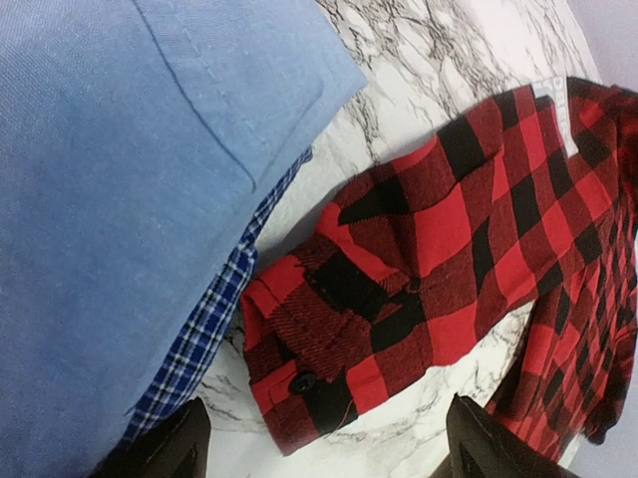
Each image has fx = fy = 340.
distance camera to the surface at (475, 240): 18 cm
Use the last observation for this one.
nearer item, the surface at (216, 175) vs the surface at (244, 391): the surface at (216, 175)
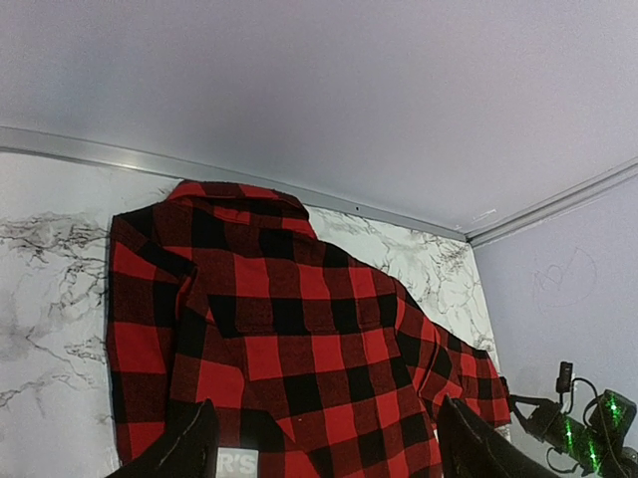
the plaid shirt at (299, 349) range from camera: 32 cm
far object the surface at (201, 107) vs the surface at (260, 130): the surface at (260, 130)
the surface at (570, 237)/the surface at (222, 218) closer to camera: the surface at (222, 218)
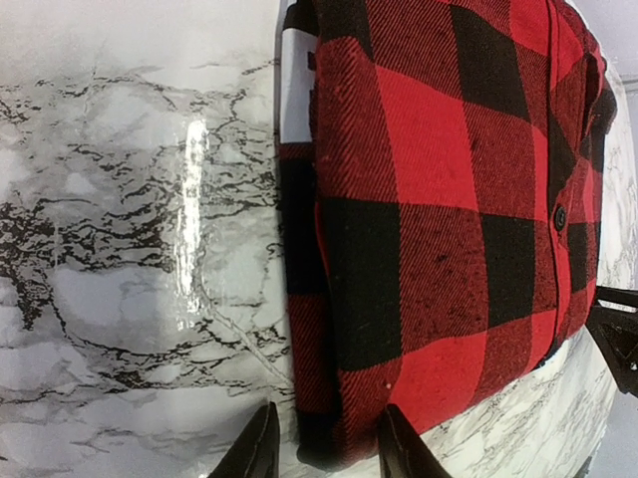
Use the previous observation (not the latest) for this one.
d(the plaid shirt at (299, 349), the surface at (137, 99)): 27 cm
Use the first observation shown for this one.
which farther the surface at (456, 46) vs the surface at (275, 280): the surface at (456, 46)
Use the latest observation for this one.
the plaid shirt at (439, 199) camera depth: 9 cm
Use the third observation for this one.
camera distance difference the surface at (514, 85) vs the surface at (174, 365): 3 cm
